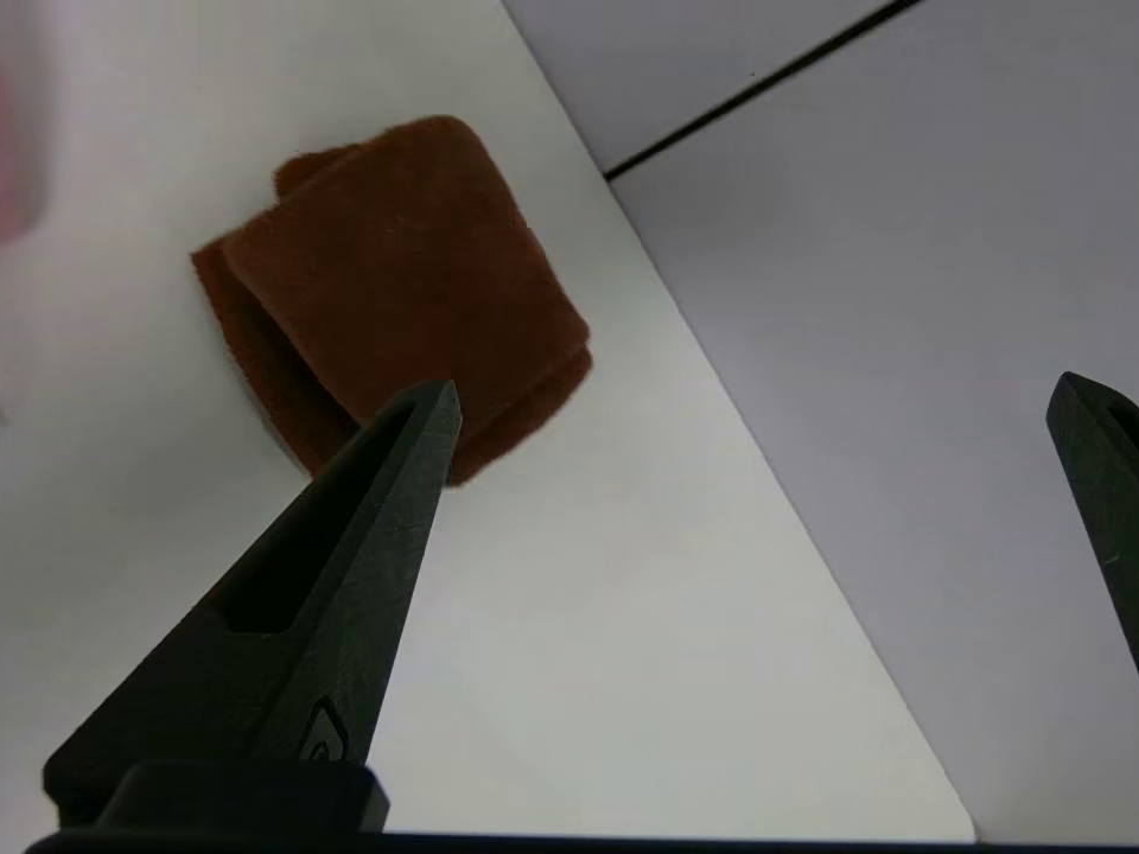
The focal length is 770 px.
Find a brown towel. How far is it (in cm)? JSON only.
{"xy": [380, 286], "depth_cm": 20.1}
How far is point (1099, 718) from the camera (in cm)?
28.3
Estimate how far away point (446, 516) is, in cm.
26.6
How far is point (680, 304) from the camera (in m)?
0.319
